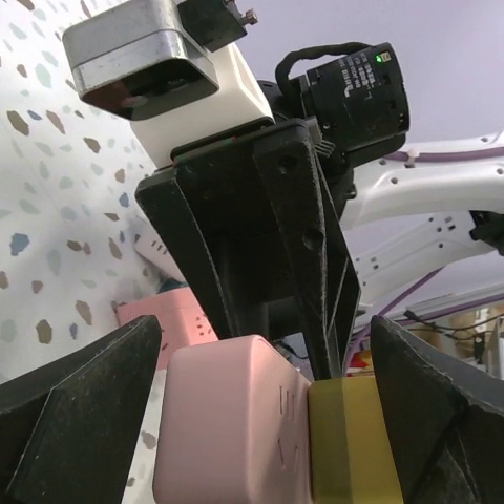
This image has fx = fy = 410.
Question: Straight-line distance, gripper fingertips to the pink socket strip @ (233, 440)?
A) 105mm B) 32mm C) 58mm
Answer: C) 58mm

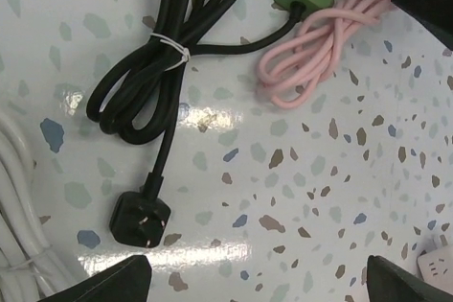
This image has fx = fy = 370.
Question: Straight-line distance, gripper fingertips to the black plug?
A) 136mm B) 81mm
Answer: A) 136mm

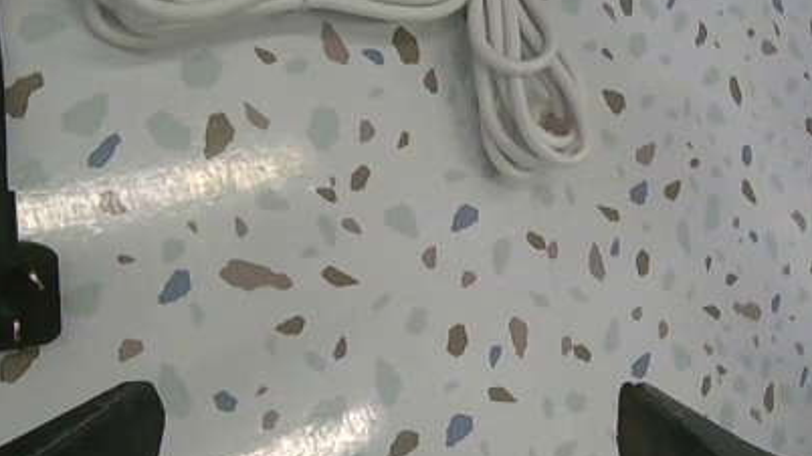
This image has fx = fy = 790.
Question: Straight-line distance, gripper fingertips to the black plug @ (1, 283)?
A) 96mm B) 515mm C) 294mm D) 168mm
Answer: D) 168mm

